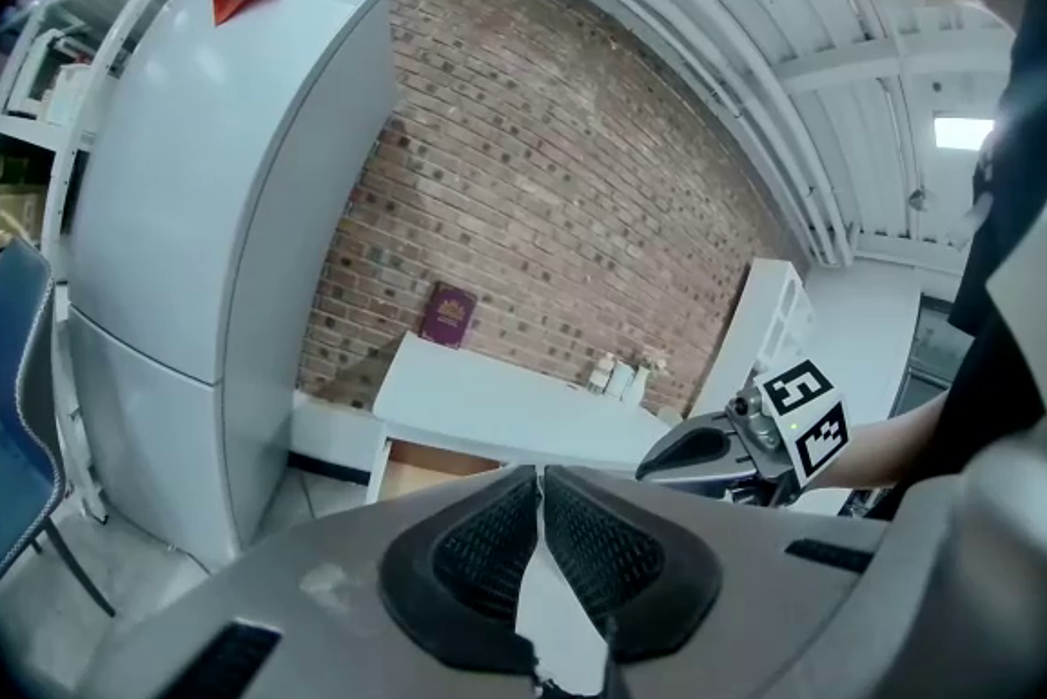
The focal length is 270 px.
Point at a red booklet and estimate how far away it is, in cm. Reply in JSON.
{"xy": [449, 305], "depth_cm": 97.0}
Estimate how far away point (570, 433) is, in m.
0.754
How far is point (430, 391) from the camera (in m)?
0.629
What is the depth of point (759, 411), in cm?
20.7
